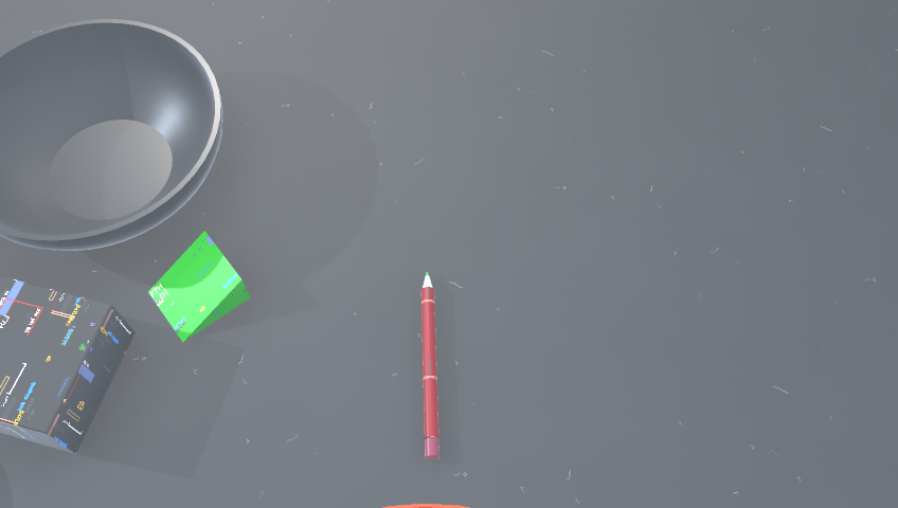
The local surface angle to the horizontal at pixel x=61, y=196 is 0°.
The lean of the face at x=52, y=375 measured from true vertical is 90°.
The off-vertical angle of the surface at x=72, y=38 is 10°.
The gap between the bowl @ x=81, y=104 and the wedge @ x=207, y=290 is 21mm.
